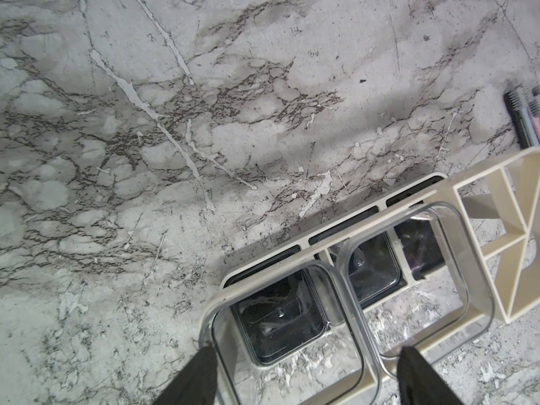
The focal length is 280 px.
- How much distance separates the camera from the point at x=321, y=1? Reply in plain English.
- About 26.0 cm from the camera.
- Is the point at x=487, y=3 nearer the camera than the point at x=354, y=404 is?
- no
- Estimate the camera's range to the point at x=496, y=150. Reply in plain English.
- 26.6 cm, roughly.
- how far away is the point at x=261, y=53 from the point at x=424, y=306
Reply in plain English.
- 26.9 cm or so.
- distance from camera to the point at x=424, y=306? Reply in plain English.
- Estimated at 25.5 cm.
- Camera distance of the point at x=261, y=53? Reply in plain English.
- About 25.4 cm from the camera.
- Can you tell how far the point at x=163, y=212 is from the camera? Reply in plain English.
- 24.5 cm.
